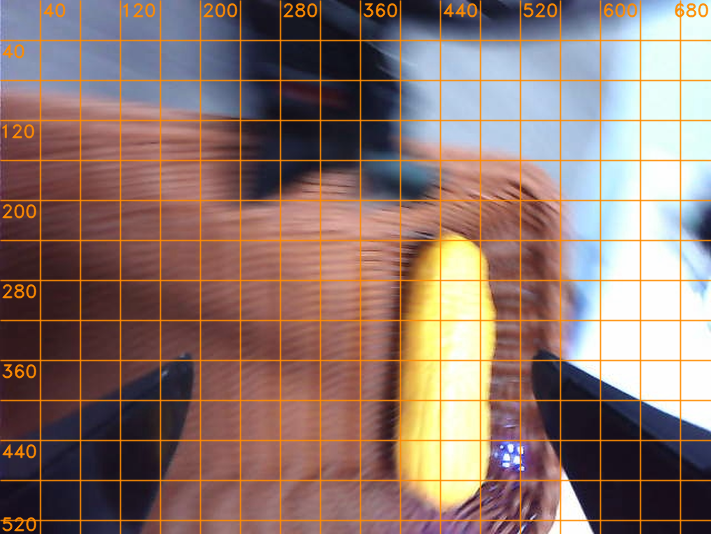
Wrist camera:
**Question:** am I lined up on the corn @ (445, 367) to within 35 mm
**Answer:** No.

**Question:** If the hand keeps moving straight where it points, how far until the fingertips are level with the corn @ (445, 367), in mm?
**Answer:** 116 mm.

